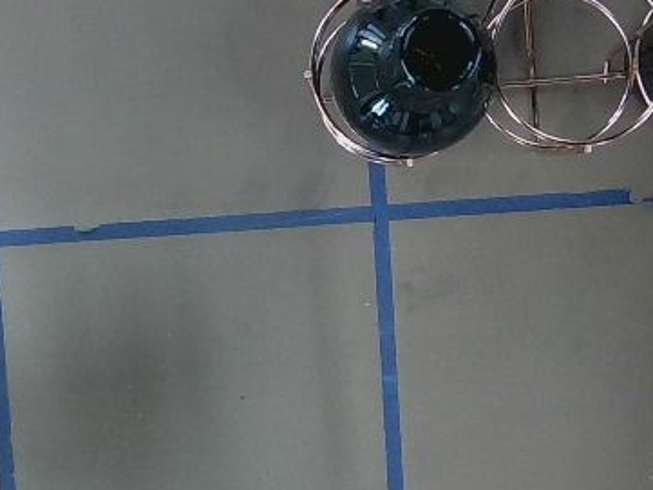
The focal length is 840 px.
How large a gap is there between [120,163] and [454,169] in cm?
20.8

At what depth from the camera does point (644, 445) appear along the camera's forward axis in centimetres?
52.2

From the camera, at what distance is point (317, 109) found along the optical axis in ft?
1.687

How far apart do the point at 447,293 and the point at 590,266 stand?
0.090 m

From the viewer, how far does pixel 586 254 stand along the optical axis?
0.514m

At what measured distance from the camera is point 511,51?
50.6cm

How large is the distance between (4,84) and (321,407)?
282 millimetres

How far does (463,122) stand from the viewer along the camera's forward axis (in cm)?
34.5

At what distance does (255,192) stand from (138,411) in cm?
15.7

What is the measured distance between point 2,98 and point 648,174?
40.3 cm

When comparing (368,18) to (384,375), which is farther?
(384,375)

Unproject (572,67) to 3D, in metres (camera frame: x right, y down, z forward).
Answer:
(0.151, -0.109, 0.505)

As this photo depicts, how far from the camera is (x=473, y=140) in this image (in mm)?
512

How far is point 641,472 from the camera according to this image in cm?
52.3

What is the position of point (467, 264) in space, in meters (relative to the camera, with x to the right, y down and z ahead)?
(0.088, 0.012, 0.518)

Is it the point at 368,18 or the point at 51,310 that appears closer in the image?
the point at 368,18

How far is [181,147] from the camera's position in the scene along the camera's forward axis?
0.521 metres

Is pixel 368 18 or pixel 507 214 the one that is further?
pixel 507 214

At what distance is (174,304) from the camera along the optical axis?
52.9 cm

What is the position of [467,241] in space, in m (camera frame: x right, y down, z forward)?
(0.088, -0.002, 0.517)

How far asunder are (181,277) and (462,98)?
0.256m
